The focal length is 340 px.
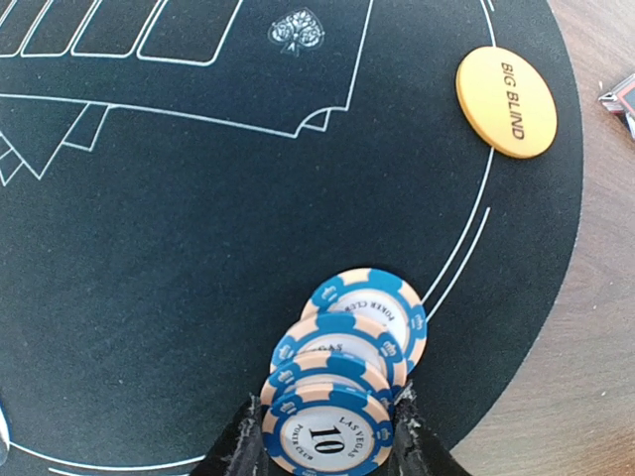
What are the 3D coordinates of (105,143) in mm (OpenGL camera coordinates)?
(-75, 32, -97)

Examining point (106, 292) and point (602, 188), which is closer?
point (106, 292)

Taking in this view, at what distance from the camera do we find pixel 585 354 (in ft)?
0.366

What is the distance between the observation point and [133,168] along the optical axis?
0.098 meters

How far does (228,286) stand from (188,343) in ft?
0.075

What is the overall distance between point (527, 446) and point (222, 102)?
180 mm

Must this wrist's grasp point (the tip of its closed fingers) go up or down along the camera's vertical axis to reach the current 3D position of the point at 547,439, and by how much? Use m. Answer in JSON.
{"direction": "down", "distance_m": 0.036}

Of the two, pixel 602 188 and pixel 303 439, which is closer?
pixel 303 439

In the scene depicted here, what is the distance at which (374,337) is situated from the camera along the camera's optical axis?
0.296 ft

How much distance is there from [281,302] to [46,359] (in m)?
0.092

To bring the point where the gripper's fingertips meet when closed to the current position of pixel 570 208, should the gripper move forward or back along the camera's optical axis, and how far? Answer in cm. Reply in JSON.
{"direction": "forward", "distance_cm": 2.1}

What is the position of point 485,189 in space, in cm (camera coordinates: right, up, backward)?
(5.8, 1.6, -11.0)

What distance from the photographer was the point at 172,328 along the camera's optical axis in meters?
0.095

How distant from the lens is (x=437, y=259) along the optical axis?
0.105 metres

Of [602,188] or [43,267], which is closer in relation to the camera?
[43,267]

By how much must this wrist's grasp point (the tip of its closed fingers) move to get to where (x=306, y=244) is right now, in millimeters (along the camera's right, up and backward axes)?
(-7, 52, -10)

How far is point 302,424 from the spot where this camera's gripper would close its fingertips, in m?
0.016

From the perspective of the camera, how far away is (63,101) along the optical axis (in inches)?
3.79

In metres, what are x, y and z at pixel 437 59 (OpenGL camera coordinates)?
(0.044, 0.068, -0.113)

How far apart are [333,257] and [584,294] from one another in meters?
0.112

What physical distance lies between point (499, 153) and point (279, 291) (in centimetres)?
9.3

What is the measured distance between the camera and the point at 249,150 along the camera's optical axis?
10.2 centimetres

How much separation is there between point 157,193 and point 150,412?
7.2 centimetres

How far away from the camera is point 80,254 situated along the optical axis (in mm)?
93

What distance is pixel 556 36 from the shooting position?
0.404 feet
